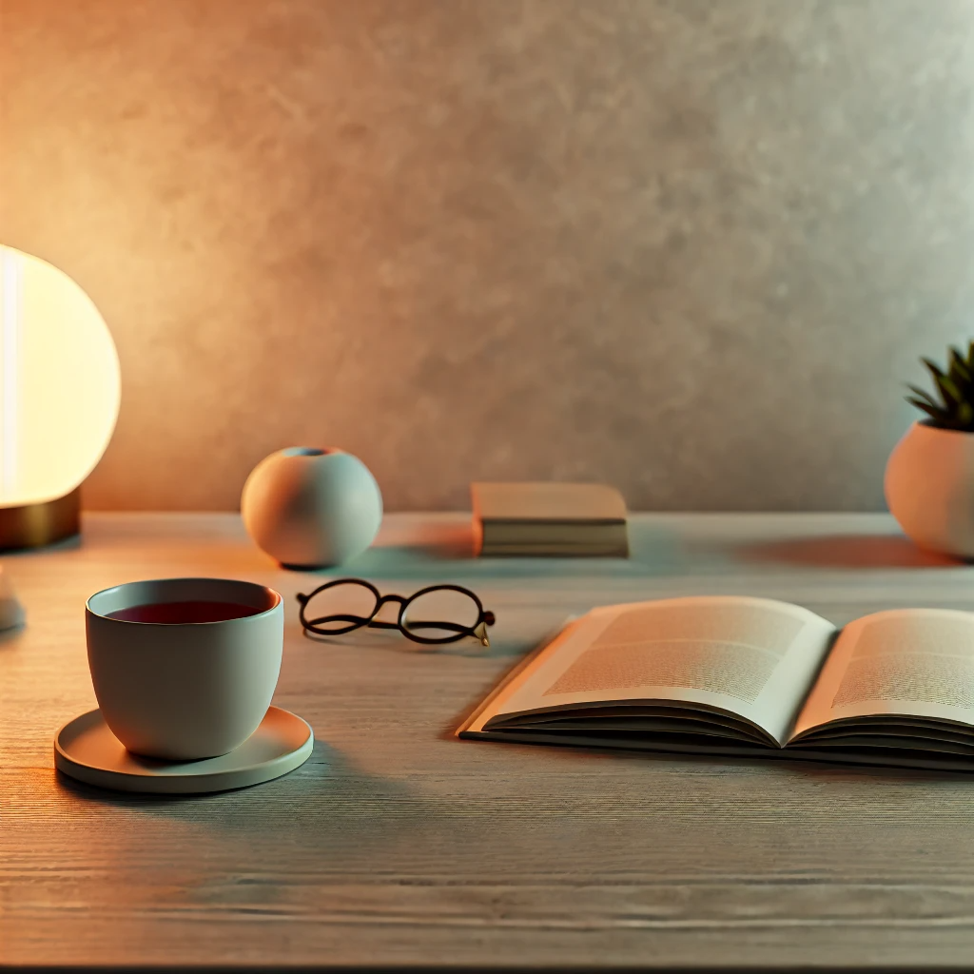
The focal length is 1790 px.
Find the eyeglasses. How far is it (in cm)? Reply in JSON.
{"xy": [410, 619], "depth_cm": 121.7}
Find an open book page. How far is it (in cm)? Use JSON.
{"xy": [674, 663], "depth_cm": 102.5}
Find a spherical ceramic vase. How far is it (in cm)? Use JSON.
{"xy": [312, 506], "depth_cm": 133.7}
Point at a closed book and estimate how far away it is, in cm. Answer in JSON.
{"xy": [549, 519], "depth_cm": 141.9}
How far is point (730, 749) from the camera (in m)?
0.97
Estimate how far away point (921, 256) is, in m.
1.62
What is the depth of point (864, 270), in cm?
161.8
